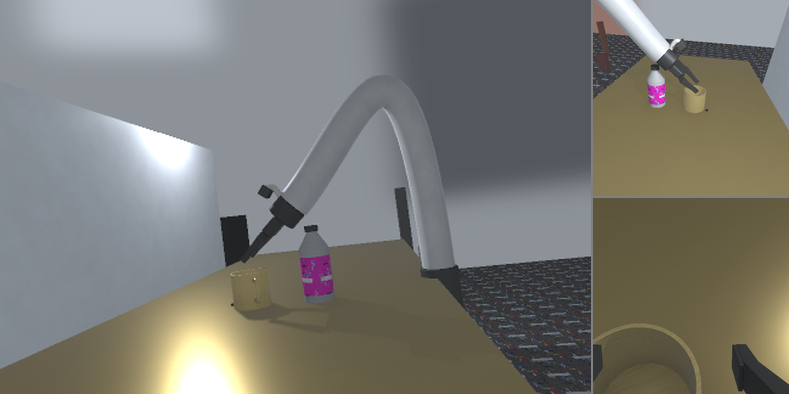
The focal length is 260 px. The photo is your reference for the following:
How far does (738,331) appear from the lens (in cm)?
26.5

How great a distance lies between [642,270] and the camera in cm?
30.7

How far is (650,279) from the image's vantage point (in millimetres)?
300

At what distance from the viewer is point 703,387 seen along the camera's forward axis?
233 mm

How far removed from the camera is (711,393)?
0.231m

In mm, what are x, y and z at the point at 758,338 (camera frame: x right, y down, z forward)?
(69, 43, 261)

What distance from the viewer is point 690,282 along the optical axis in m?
0.299

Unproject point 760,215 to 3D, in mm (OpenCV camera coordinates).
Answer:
(103, -120, 373)

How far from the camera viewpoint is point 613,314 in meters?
0.273

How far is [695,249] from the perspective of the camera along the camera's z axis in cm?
32.9

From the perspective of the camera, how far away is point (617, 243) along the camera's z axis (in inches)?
13.10
